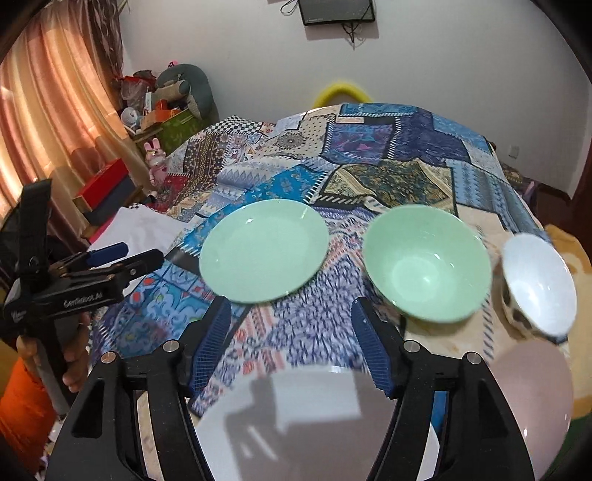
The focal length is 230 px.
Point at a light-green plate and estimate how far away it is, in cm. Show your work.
Location: (263, 252)
Endpoints: (204, 281), (324, 221)
Size in the image = sqrt((324 - 204)^2 + (281 - 221)^2) = 134 px
Actual size ≈ 18.2 cm
Distance from the camera = focal length * actual size / size in the image = 230 * 18.2 / 134 = 31.2 cm
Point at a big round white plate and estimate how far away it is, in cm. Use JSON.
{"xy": [315, 426], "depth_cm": 13.9}
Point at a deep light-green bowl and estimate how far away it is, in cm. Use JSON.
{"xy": [426, 263], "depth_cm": 23.4}
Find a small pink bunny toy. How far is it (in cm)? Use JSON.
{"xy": [157, 167], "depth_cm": 82.2}
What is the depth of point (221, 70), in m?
1.172
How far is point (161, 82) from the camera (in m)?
1.176
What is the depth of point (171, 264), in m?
0.329
